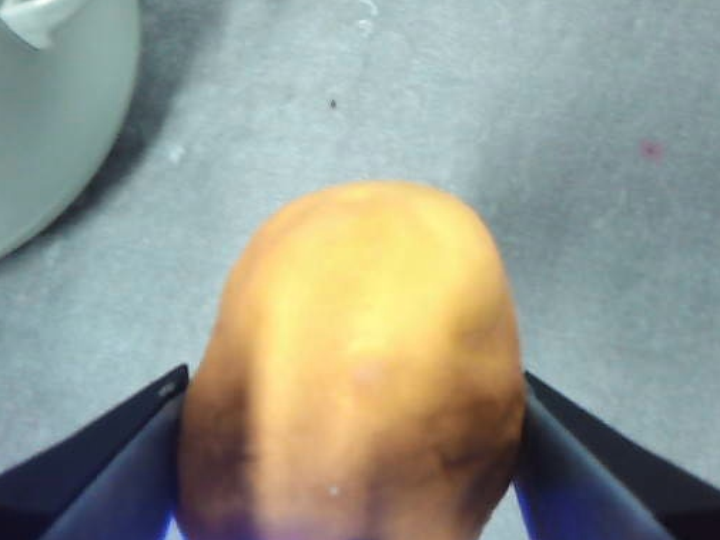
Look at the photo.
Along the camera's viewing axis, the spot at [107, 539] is 3.5 in out.
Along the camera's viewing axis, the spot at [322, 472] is 3.6 in out.
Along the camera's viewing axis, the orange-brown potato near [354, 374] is 3.6 in out.
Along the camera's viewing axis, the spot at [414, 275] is 3.9 in out.
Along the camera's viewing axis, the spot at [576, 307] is 12.1 in out.
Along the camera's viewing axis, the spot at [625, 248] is 12.2 in out.
